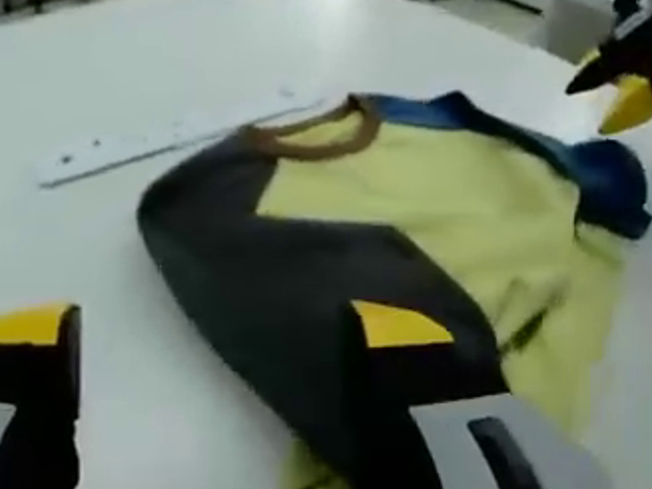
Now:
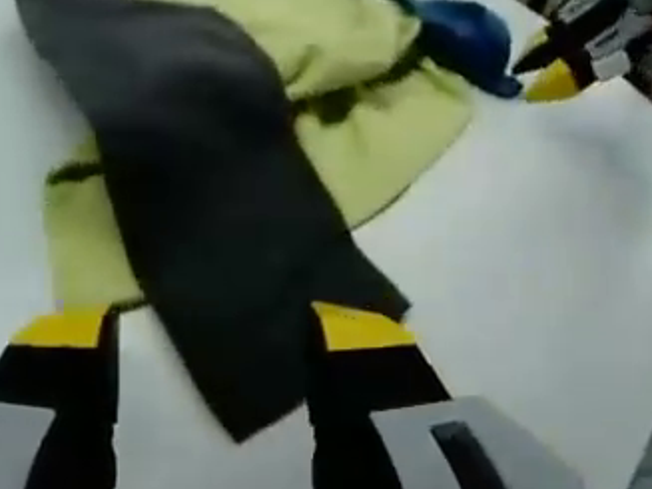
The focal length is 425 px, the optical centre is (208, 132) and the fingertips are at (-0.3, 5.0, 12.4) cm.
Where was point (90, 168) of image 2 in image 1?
[316, 483]
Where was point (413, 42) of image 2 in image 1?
[575, 214]
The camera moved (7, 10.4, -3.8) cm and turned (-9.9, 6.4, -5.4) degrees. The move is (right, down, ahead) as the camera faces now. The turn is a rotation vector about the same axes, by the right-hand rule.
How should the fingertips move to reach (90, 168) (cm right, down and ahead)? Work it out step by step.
Same point in image 1: (316, 483)
Lens distortion: too large to triangulate
Estimated depth ≈ 18.7 cm
Right of the camera ≈ -5.4 cm
Down from the camera ≈ 1.6 cm
From the fingertips = (right, down, depth) - fingertips = (-5.4, 1.6, 18.7) - (-0.3, 5.0, 12.4) = (-5.1, -3.4, 6.3) cm
Would the fingertips close on that exact spot? no
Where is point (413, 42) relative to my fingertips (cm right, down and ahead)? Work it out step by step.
Same point in image 1: (575, 214)
Lens distortion: too large to triangulate
Estimated depth ≈ 29.4 cm
Right of the camera ≈ 15.7 cm
Down from the camera ≈ -6.9 cm
From the fingertips = (right, down, depth) - fingertips = (15.7, -6.9, 29.4) - (-0.3, 5.0, 12.4) = (16.0, -11.9, 17.0) cm
Would the fingertips close on that exact spot? no
